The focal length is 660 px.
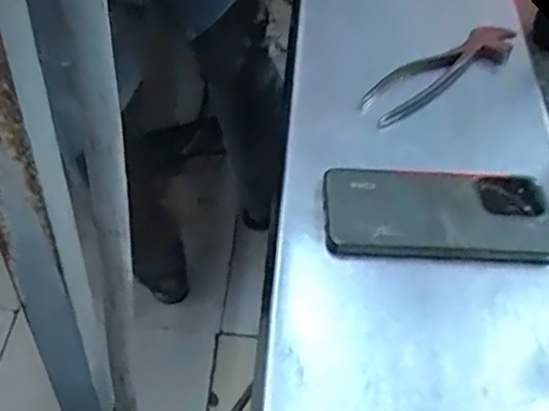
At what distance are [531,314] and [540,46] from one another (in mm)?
374

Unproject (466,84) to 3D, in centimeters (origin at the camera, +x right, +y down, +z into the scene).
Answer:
(17.8, -11.3, 61.4)

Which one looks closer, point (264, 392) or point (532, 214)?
point (264, 392)

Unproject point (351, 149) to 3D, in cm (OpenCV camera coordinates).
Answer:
(6.5, -4.7, 55.3)

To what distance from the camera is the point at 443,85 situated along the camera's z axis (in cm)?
61.1

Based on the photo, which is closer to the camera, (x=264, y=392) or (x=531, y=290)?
(x=264, y=392)

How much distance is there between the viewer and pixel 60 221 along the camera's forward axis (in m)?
0.325

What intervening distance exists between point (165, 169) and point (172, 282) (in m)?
0.388

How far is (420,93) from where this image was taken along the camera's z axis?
1.980 ft

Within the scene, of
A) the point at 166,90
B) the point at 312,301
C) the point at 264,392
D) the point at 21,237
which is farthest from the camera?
the point at 166,90

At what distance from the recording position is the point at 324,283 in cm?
46.3

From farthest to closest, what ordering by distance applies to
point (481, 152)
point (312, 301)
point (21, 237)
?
point (481, 152) > point (312, 301) > point (21, 237)

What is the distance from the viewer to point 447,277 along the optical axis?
0.470m

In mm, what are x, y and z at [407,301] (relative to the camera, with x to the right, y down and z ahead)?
(92, 66, 456)

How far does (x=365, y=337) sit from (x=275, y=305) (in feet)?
0.209

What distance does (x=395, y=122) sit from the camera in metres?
0.578

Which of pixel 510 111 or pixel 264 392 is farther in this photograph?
pixel 510 111

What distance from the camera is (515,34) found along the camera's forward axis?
2.169 feet

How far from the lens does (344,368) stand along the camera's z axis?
423 millimetres

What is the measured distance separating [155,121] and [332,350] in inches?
47.59

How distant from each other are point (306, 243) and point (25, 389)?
3.047 feet

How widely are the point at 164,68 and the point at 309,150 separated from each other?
3.111 feet

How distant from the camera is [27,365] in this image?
4.027 ft
